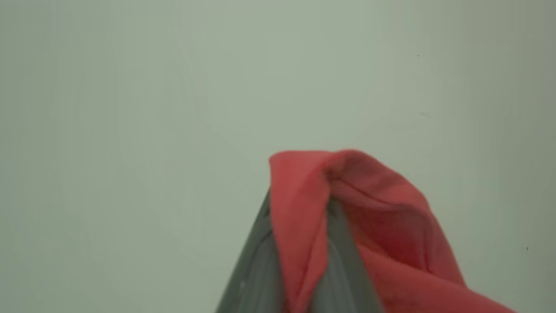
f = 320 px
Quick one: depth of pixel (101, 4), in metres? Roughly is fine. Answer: 0.49 metres.
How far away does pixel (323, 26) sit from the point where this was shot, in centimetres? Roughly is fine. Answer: 53 centimetres.
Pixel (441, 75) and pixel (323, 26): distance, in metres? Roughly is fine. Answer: 0.23 metres.
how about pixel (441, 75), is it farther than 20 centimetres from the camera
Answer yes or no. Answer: Yes.
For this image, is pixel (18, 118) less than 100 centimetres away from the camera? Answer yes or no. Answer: Yes.
